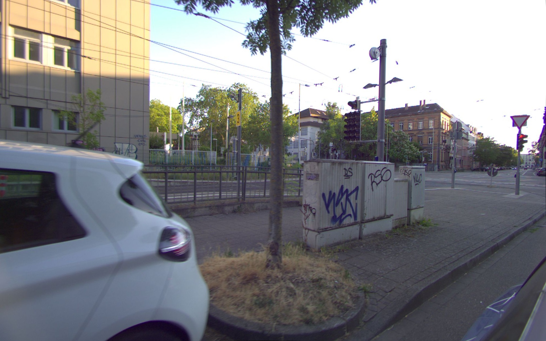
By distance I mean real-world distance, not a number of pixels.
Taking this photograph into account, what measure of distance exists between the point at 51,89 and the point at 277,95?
953 inches

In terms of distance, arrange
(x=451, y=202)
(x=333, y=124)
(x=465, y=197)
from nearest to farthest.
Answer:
(x=451, y=202) < (x=465, y=197) < (x=333, y=124)

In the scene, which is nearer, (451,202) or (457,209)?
(457,209)

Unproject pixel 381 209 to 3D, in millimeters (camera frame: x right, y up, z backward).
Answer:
(2194, -791, -5525)

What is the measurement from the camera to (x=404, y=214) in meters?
6.43

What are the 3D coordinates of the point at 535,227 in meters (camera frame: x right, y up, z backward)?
(6.88, -1.51, -7.31)

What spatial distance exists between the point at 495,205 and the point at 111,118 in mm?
25369

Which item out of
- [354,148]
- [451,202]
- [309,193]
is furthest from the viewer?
[354,148]

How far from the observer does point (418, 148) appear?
6435 cm

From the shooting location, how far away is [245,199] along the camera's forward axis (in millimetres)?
7665

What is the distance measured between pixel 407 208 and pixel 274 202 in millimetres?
3508

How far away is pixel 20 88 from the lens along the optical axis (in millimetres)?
19557

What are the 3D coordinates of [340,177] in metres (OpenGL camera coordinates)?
(1.18, -0.16, -4.66)

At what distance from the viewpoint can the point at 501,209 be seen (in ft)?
30.7

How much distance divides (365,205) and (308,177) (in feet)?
4.46

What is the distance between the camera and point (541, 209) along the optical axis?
31.5 feet

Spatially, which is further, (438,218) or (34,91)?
(34,91)

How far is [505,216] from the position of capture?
8.09m

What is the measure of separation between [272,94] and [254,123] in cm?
5537

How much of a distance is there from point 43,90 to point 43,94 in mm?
255

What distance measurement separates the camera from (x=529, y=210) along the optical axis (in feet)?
30.6

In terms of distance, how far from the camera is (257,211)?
763 centimetres

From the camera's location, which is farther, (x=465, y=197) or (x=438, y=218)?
(x=465, y=197)
